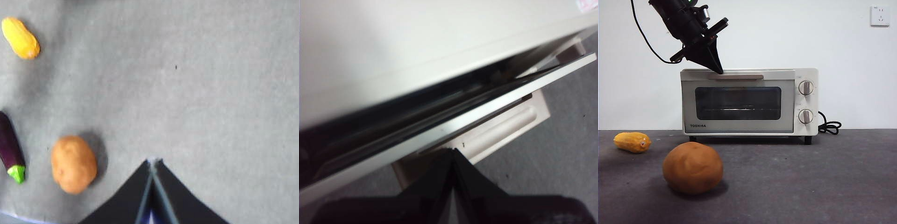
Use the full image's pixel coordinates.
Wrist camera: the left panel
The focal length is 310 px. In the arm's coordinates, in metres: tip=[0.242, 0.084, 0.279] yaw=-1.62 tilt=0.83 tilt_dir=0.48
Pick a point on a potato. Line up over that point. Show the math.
Potato: at (73, 163)
Spot straight below the gripper: (266, 196)
Gap right in the picture ≈ -0.255 m
Gap up in the picture ≈ 0.046 m
Picture right, in the arm's axes = (cos(yaw), sin(yaw)) = (cos(-1.62), sin(-1.62)) = (-0.049, -0.999)
Picture up, in the arm's axes = (-sin(yaw), cos(yaw)) = (0.999, -0.049)
Move = gap right × picture right + gap up × picture up = -0.255 × (-0.049, -0.999) + 0.046 × (0.999, -0.049) = (0.058, 0.252) m
Goal = tip + move = (0.242, 0.084) + (0.058, 0.252) = (0.300, 0.336) m
Length of the move = √(0.058² + 0.252²) = 0.259 m
Lined up to begin with (within 0.02 m)? 0.259 ≥ 0.02, so no
